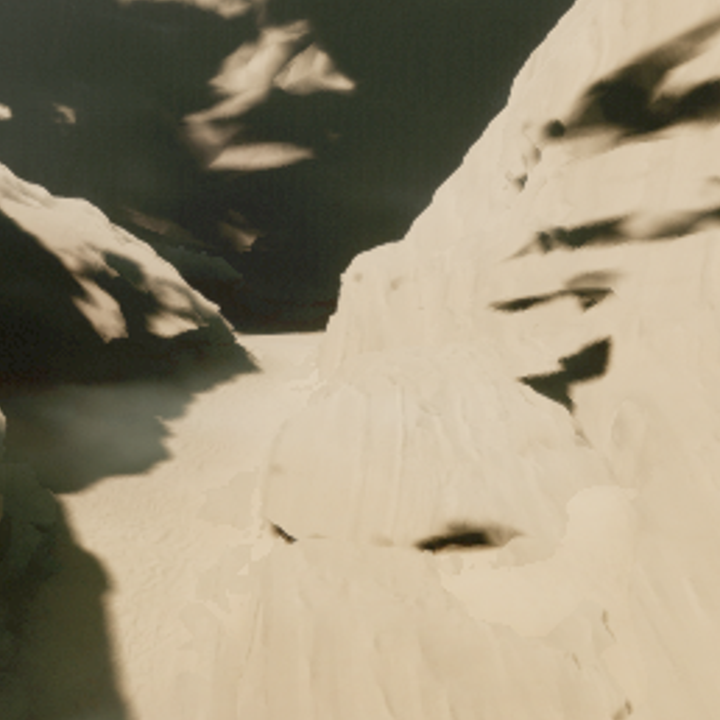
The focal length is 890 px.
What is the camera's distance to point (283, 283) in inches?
2883

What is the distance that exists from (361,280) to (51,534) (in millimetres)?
22991

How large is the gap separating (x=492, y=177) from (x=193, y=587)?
26006mm

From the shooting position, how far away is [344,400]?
94.8ft

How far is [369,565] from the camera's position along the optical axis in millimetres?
24537

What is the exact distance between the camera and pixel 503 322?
36.5 m

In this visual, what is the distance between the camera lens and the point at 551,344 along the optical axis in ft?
108

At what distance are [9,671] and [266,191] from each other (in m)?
54.9

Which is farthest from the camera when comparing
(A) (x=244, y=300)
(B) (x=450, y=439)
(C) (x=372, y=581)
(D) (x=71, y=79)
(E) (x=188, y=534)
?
(A) (x=244, y=300)

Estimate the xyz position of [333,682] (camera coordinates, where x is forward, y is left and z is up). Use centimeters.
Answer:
(2037, 70, -742)

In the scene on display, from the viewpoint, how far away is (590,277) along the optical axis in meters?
34.3

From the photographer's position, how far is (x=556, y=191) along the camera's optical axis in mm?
34998

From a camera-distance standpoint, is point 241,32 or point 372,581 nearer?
point 372,581

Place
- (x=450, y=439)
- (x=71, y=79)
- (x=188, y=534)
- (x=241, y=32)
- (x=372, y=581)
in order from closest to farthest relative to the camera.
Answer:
(x=372, y=581)
(x=450, y=439)
(x=188, y=534)
(x=71, y=79)
(x=241, y=32)

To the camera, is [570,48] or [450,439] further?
[570,48]

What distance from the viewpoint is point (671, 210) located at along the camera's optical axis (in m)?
32.2

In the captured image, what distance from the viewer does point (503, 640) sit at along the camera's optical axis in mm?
20553

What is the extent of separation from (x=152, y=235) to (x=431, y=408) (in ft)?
144

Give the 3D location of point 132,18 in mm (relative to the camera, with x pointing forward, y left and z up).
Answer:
(70897, 18553, 27387)

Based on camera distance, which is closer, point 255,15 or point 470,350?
point 470,350

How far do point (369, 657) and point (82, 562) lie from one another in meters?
10.6

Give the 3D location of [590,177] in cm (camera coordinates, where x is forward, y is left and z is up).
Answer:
(3392, -779, 639)

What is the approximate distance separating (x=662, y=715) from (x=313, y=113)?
196 feet
